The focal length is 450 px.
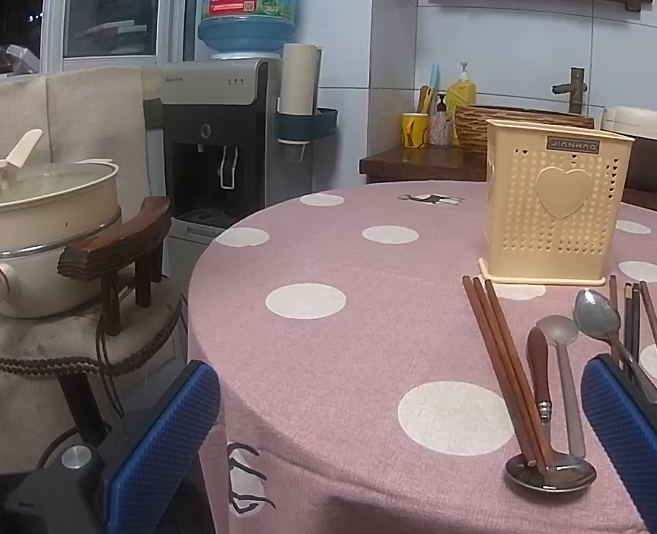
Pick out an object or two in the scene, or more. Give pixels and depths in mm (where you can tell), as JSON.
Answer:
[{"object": "round pink polka-dot table", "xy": [341, 349], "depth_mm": 326}, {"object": "wooden-handled spoon", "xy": [571, 477], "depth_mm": 181}, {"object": "chair", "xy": [120, 269]}, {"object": "cream pot", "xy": [31, 217], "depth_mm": 475}, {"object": "water dispenser", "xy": [224, 136]}, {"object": "cream perforated utensil holder", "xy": [558, 209], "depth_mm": 382}]

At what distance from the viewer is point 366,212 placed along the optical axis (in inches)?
25.87

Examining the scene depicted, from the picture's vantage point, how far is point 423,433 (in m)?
0.239

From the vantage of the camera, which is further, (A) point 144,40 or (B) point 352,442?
(A) point 144,40

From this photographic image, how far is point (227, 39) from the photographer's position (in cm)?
99.3

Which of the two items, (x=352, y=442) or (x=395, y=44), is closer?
(x=352, y=442)

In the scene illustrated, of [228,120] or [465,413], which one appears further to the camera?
[228,120]

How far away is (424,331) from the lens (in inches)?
13.57

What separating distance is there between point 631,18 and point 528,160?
3.965ft

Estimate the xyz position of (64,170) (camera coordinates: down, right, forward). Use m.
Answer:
(-0.154, -0.464, 0.672)

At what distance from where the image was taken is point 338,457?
225 millimetres

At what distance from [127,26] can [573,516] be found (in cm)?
131.1

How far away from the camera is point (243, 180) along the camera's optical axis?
105.6 centimetres

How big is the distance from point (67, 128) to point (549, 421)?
1.038 meters

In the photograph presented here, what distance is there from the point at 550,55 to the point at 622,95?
10.58 inches

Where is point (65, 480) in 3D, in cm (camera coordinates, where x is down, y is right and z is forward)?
(3.9, -5.0, 6.6)

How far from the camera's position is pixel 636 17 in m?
1.010

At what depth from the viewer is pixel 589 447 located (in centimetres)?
21.0
